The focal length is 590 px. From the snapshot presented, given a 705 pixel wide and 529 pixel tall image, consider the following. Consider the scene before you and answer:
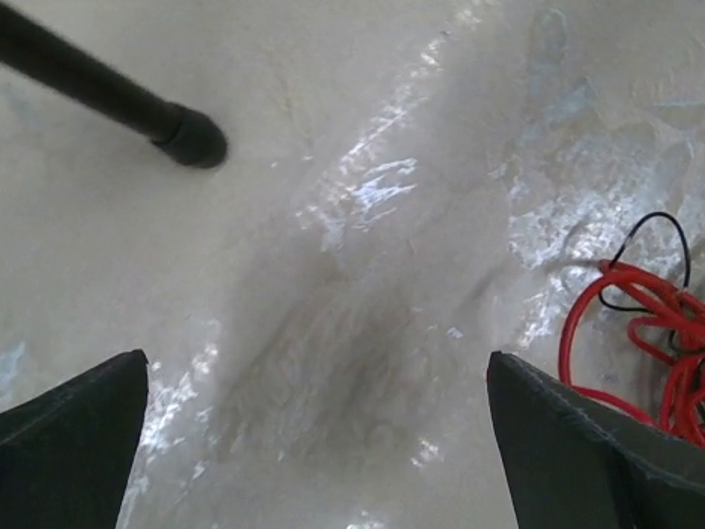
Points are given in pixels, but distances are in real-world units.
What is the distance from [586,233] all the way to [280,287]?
111 millimetres

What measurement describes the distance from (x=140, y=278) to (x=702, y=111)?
21.0 centimetres

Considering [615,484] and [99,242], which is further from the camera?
[99,242]

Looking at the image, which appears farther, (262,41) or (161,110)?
(262,41)

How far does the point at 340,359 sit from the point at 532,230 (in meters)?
0.08

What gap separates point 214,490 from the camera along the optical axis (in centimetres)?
21.0

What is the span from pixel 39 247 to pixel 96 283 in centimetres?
2.4

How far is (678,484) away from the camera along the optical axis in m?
0.07

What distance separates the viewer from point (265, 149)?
20.8 centimetres

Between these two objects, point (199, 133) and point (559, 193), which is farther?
point (559, 193)

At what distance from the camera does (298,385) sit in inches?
8.26

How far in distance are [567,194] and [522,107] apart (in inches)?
1.37

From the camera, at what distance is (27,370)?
20.9cm

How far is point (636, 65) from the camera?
20.9cm

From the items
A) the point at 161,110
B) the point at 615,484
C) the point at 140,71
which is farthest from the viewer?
the point at 140,71

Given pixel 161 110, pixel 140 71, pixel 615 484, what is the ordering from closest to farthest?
pixel 615 484 → pixel 161 110 → pixel 140 71

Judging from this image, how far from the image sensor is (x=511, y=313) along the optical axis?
0.689ft

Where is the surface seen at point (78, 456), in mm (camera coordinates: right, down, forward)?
(-51, 36, 108)

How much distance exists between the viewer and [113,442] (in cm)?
12.4

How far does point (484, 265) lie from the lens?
0.21 m

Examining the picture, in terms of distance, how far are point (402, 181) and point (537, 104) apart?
2.18 inches

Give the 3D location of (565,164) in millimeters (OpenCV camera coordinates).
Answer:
(76, -36, 209)

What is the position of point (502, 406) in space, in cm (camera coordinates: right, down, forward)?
(3.5, 3.3, 13.5)
